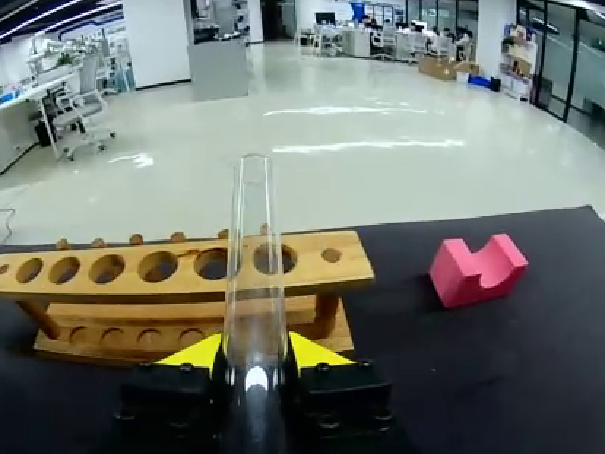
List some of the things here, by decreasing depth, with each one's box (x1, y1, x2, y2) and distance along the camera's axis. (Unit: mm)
office chair: [329, 31, 345, 57], 5184 mm
office chair: [371, 31, 396, 61], 5112 mm
white desk: [342, 28, 371, 58], 5062 mm
office chair: [395, 32, 414, 63], 4939 mm
office chair: [406, 32, 427, 63], 4855 mm
office chair: [433, 35, 453, 58], 4646 mm
office chair: [454, 36, 473, 61], 4445 mm
cardboard box: [419, 55, 457, 80], 4382 mm
office chair: [54, 53, 117, 161], 2480 mm
pink block: [430, 234, 529, 308], 193 mm

